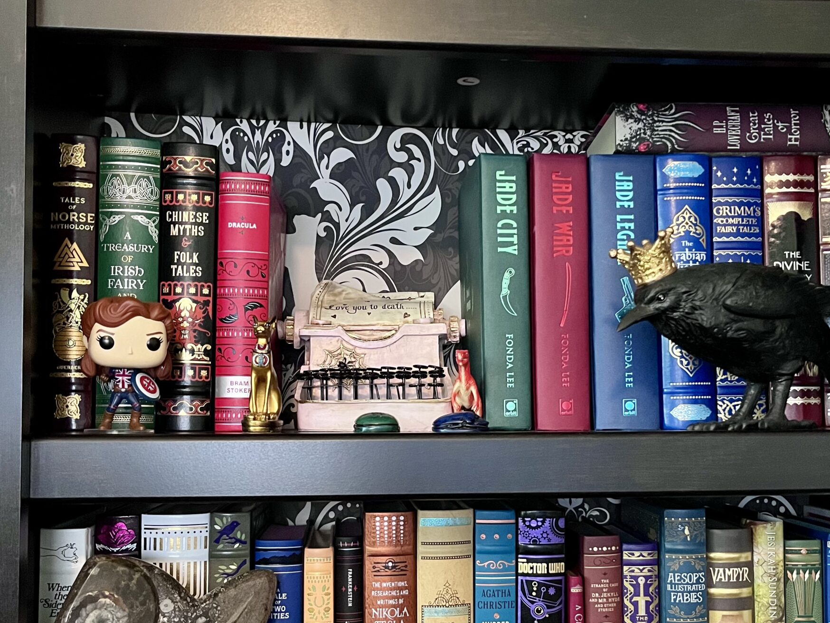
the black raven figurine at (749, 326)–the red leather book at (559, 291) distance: 16.0 cm
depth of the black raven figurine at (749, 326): 104.7 cm
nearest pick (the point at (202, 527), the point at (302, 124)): the point at (202, 527)
